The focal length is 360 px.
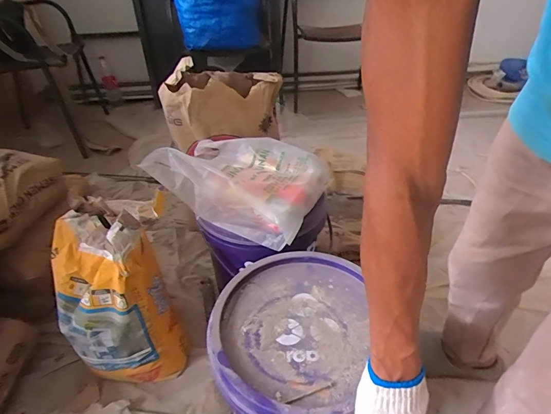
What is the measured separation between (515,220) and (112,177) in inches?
56.55

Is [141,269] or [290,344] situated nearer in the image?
[290,344]

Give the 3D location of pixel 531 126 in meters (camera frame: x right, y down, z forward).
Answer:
(0.296, -0.092, 0.415)

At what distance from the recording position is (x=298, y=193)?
722 mm

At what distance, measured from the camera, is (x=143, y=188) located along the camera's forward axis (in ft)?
4.744

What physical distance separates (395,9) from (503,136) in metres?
0.343

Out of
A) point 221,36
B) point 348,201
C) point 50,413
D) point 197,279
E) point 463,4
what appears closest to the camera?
point 463,4

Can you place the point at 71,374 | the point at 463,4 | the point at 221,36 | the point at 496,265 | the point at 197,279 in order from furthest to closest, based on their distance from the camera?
the point at 221,36
the point at 197,279
the point at 71,374
the point at 496,265
the point at 463,4

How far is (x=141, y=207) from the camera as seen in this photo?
2.704ft

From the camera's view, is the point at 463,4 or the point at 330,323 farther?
the point at 330,323

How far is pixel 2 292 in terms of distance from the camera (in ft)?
2.775

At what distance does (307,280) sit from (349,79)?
6.041 feet

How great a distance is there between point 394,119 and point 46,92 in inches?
79.09

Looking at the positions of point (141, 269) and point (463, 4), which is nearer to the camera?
point (463, 4)

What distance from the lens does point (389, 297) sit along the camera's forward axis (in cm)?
35.7

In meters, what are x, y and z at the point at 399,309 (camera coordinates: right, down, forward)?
(0.123, 0.102, 0.357)

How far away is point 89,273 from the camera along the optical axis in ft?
2.389

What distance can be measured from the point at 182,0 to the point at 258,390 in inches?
57.33

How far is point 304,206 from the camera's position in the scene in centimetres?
73.9

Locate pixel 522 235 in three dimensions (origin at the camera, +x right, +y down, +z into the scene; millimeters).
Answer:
(333, 38, 483)

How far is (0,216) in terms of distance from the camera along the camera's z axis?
815 millimetres

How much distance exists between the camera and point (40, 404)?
0.803m

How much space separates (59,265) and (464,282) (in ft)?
2.495
